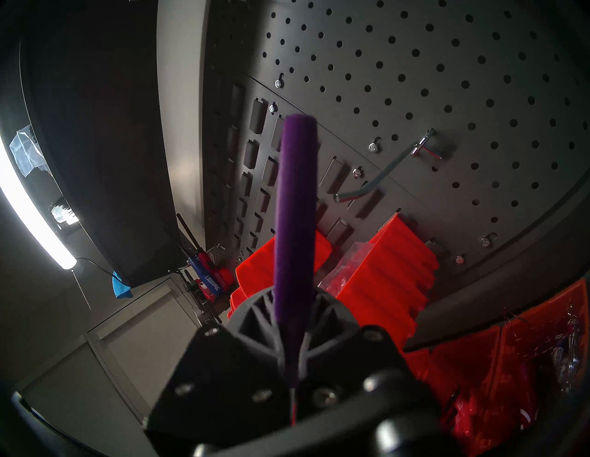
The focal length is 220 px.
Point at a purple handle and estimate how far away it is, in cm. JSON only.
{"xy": [298, 170], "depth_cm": 7.3}
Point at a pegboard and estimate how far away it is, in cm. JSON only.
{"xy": [390, 72], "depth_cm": 19.0}
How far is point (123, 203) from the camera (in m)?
0.635
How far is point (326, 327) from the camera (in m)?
0.085
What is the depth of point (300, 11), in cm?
20.8
